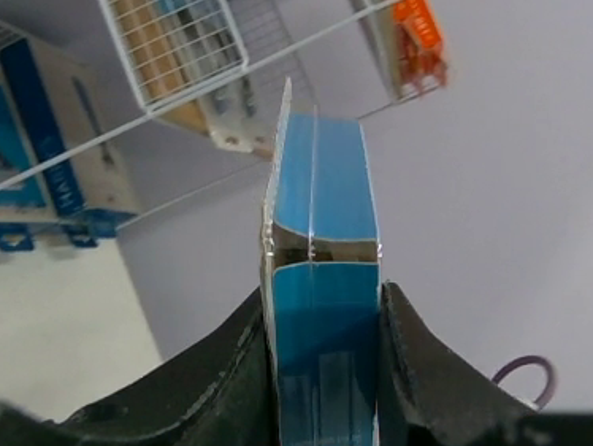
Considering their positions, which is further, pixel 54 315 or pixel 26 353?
pixel 54 315

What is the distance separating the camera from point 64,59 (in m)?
0.72

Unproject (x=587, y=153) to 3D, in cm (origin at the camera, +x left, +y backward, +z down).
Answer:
(-38.2, -78.5, -9.2)

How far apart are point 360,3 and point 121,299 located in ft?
1.67

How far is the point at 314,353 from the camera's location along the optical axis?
4.78 inches

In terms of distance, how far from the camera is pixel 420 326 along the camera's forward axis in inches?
4.34

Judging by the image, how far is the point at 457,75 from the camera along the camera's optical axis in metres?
0.82

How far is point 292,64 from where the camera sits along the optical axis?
33.59 inches

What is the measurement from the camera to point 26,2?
0.63 metres

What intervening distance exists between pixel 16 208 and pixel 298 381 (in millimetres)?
530

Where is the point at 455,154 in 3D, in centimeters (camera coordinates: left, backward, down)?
(-21.3, -81.7, -9.1)

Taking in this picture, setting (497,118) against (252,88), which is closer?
(252,88)

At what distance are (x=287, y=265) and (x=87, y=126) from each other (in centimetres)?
64.1

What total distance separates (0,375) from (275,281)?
517mm

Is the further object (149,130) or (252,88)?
(149,130)

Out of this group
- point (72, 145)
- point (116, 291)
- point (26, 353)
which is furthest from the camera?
point (116, 291)

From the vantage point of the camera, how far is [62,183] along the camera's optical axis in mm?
639

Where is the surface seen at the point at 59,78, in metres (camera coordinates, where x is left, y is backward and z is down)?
(0.252, -0.690, -0.155)

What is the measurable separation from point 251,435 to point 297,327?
1.12 inches

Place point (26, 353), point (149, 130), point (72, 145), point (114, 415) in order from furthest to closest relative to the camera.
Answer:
point (149, 130) → point (72, 145) → point (26, 353) → point (114, 415)

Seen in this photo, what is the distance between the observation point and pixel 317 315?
4.71 inches

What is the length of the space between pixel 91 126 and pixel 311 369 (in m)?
0.65

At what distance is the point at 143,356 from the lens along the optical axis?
2.596 feet
